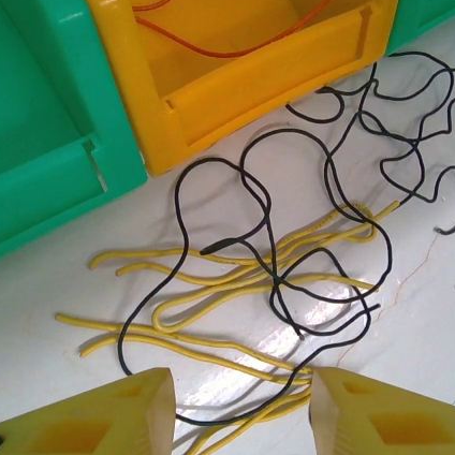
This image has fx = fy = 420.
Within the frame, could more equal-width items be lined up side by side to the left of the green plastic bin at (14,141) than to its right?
no

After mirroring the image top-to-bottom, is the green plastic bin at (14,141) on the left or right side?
left

